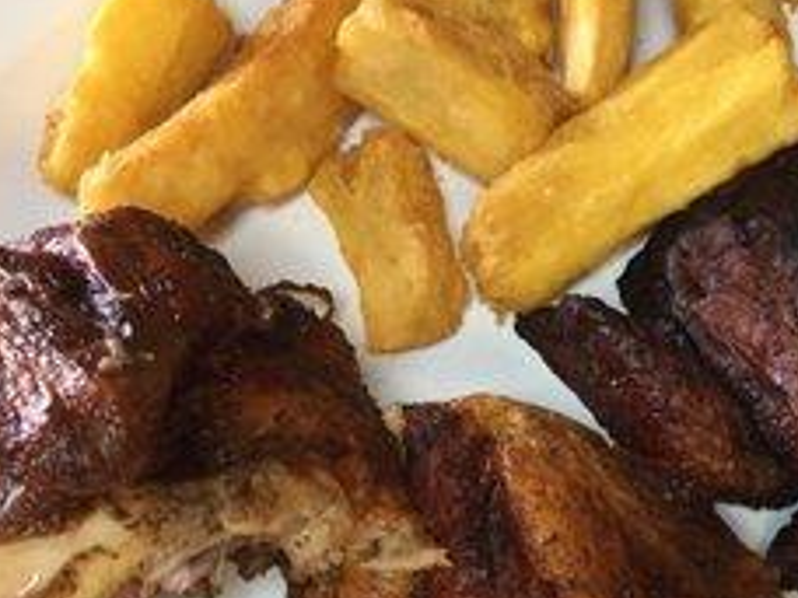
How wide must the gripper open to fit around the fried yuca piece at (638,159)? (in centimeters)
3 cm
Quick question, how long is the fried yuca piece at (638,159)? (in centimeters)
9 cm
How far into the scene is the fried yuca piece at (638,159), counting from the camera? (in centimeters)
48 cm
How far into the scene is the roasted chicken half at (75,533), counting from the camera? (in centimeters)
43 cm
